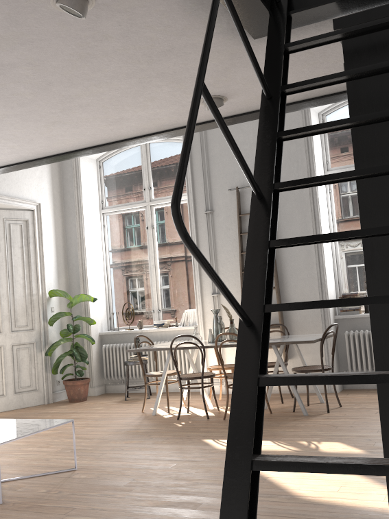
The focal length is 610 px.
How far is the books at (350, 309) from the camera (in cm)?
795.2
